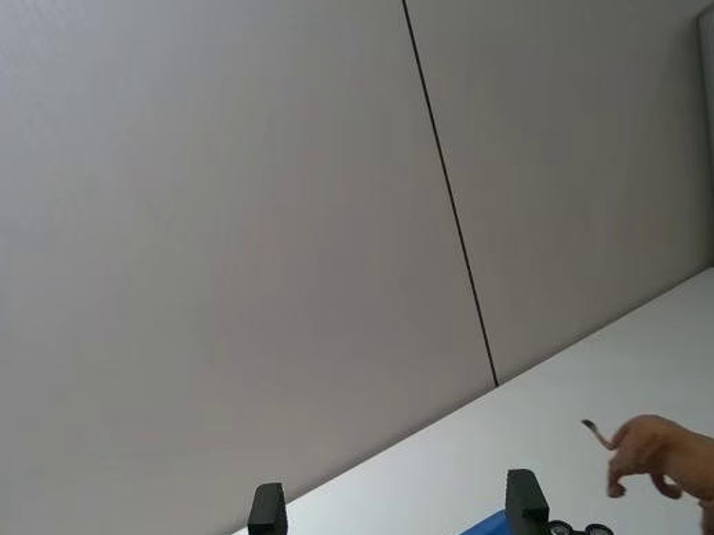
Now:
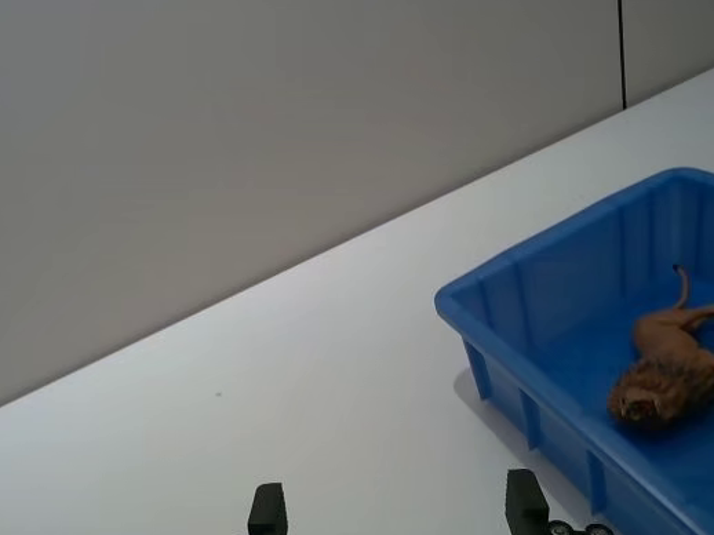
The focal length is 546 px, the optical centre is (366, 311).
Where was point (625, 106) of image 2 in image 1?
[496, 383]
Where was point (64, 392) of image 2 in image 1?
out of view
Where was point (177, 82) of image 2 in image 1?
[72, 404]
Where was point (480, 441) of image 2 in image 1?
out of view
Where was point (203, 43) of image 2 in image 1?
[100, 370]
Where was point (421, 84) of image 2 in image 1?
[307, 384]
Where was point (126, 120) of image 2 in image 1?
[16, 442]
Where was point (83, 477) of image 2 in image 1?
out of view
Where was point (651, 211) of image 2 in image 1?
out of view
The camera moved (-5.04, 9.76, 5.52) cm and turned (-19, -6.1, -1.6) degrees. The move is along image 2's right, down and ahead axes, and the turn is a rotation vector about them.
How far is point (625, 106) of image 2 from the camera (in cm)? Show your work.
In image 1: (496, 383)
Lens distortion: small
With the camera's turn undone = (496, 383) rotated by (19, 6.1, 1.6) degrees = (562, 204)
Shift in y = 204 − 106 = 98 px
Pixels from centre = 204 − 311 = -107 px
Depth = (focal length × move down − pixels from centre × move ahead) / shift = (546 × 9.76 − (-107) × 5.52) / 98 = (5328.96 − (-590.64)) / 98 = 5919.6 / 98 = 60.4 cm
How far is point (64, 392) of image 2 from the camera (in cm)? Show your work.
In image 1: out of view, so can't triangulate
Depth ≈ 46.6 cm
